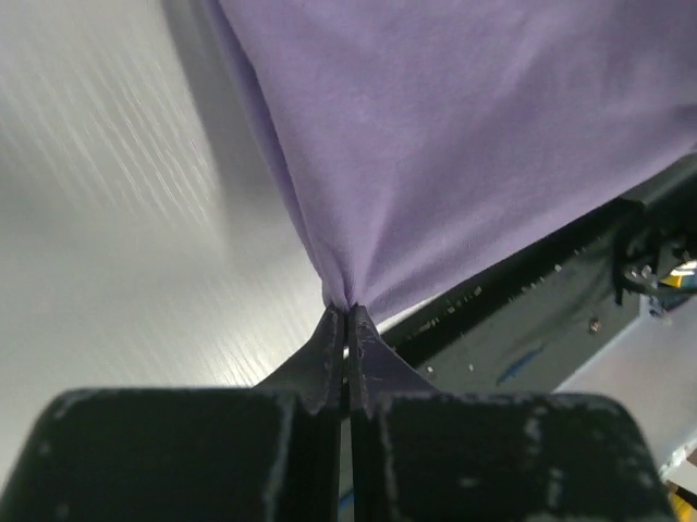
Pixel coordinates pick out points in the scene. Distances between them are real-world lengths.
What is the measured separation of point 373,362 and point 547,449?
0.206ft

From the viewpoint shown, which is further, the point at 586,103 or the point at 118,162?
the point at 586,103

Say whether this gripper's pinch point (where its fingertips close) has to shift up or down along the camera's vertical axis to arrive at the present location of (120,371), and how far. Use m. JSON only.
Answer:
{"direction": "down", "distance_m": 0.024}

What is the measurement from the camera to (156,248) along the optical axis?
0.147 m

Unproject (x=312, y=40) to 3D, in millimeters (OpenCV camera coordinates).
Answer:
(-12, -73, 141)

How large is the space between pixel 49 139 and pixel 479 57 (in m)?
0.158

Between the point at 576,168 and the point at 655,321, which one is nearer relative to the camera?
the point at 576,168

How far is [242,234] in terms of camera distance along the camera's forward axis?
0.161 metres

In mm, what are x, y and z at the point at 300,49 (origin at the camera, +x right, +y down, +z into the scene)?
(-16, -70, 139)

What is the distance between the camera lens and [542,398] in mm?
33

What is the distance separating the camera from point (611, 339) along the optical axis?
36.5 cm

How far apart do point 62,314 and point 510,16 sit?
0.673ft

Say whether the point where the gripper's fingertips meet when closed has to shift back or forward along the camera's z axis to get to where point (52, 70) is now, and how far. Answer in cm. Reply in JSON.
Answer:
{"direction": "back", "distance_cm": 3.3}

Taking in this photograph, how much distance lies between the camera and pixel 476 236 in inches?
7.33

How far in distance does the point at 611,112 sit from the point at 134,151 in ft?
0.715

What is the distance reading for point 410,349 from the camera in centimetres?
23.9

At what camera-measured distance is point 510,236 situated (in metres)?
0.194

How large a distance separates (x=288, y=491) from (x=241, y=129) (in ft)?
0.443

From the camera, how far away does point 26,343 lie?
0.135m

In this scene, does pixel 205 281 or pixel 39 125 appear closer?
pixel 39 125

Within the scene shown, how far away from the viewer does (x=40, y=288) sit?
13.2 cm

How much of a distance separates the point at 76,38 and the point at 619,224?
1.084 feet

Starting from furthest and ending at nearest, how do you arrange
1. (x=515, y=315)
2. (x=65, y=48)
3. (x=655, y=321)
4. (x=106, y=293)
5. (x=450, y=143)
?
(x=655, y=321) → (x=515, y=315) → (x=450, y=143) → (x=106, y=293) → (x=65, y=48)

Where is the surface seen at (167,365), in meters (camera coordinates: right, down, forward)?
(-0.071, 0.042, 0.163)

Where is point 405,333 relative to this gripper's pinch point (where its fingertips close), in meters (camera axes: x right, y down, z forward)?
(0.034, 0.024, 0.088)

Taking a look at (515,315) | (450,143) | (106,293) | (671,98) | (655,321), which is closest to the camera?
(106,293)

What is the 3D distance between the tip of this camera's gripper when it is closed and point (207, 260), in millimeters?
54
